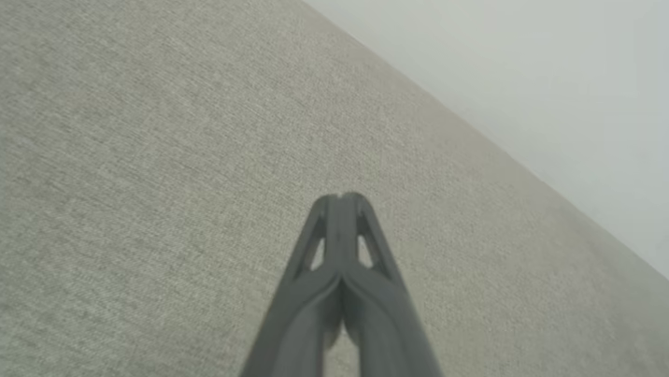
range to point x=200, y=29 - 29.9 cm
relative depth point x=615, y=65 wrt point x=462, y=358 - 34.8 cm
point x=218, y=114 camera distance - 26.2 cm
